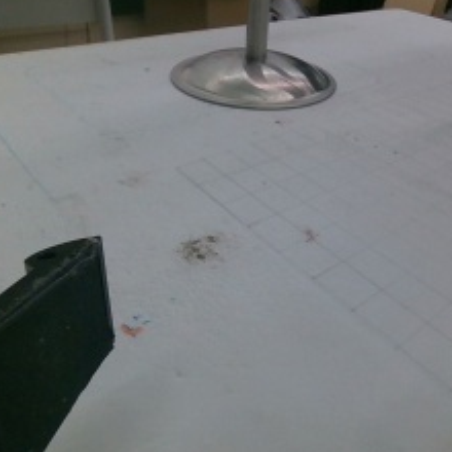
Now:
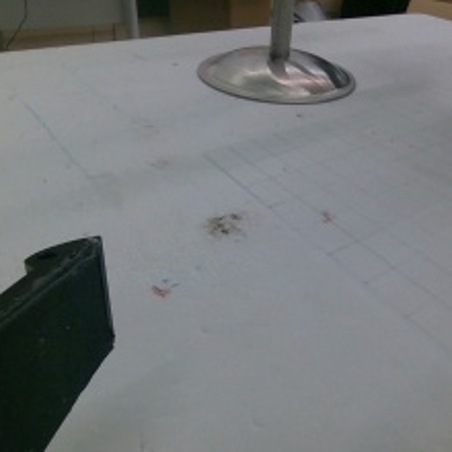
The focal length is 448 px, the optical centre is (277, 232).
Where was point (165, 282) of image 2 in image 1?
[136, 319]
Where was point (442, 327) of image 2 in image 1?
[437, 357]
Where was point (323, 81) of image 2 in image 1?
[302, 83]
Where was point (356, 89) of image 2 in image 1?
[336, 91]
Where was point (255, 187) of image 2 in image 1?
[233, 205]
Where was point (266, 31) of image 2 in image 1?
[242, 32]
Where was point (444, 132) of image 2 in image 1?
[429, 136]
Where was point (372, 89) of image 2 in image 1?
[353, 91]
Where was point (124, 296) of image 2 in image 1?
hidden
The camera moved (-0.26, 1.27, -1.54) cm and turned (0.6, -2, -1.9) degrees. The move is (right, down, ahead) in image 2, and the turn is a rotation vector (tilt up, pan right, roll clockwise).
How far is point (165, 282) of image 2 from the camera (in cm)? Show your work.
Same point in image 1: (136, 319)
Lens distortion: small
With the camera's turn undone = (136, 319) rotated by (-0.6, 2, 1.9) degrees = (150, 319)
Disparity in y = 319 - 282 = 37 px
Pixels from centre = 319 - 232 = 87 px
Depth = (focal length * move down - pixels from centre * move ahead) / disparity = (448 * 1.27 - 87 * (-1.54)) / 37 = (568.96 - (-133.98)) / 37 = 702.94 / 37 = 19.0 cm
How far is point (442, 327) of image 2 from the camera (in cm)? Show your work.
Same point in image 1: (437, 357)
Lens distortion: small
With the camera's turn undone = (437, 357) rotated by (-0.6, 2, 1.9) degrees = (451, 369)
Disparity in y = 369 - 327 = 42 px
Pixels from centre = 369 - 232 = 137 px
Depth = (focal length * move down - pixels from centre * move ahead) / disparity = (448 * 1.27 - 137 * (-1.54)) / 42 = (568.96 - (-210.98)) / 42 = 779.94 / 42 = 18.6 cm
